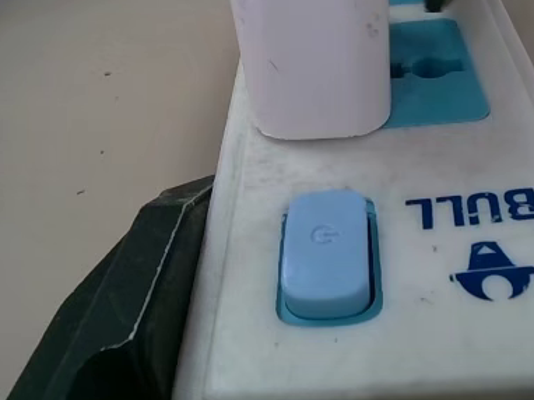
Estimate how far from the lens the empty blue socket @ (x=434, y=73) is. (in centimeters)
10.6 cm from the camera.

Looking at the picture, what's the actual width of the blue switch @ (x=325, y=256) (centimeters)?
Around 1.1 cm, I'd say.

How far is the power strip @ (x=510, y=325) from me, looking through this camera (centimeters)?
About 6.5 cm.

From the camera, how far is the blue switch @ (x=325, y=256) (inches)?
It's roughly 2.7 in from the lens.

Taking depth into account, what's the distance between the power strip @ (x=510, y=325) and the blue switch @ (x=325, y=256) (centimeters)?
It comes to 2.4 cm.

